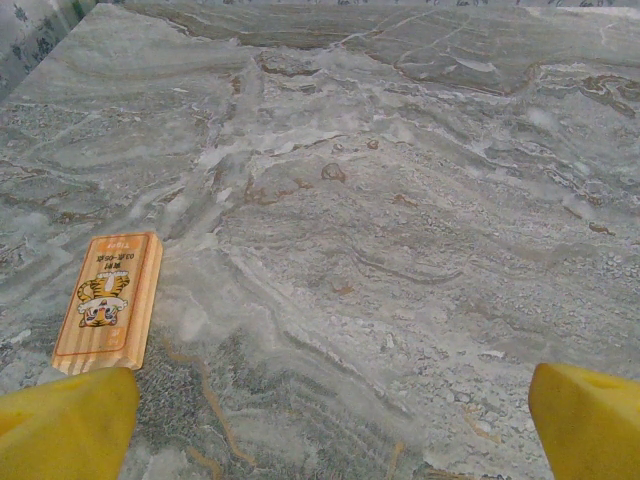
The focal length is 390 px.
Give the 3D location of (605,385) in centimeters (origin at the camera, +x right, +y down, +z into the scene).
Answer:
(5.5, 2.8, 7.5)

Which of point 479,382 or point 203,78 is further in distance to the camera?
point 203,78

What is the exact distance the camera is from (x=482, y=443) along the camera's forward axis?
13.8 centimetres

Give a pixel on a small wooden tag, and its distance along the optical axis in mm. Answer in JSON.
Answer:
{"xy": [110, 300], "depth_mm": 160}

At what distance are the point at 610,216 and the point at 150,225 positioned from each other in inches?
9.33

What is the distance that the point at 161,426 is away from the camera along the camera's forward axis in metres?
0.144

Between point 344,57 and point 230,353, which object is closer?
point 230,353

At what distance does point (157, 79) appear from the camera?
0.289m

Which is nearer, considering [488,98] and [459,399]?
[459,399]

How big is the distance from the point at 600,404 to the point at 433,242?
0.126m

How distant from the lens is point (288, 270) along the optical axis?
0.184 m

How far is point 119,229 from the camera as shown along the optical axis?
0.201 meters

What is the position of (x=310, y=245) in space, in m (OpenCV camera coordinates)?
(-0.007, 0.002, 0.193)

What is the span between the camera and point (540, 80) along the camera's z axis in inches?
10.82

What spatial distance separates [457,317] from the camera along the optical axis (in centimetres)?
16.8

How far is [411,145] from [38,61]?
0.355 meters

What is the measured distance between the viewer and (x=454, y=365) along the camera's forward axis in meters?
0.155

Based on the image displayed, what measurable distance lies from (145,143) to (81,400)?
0.668 ft
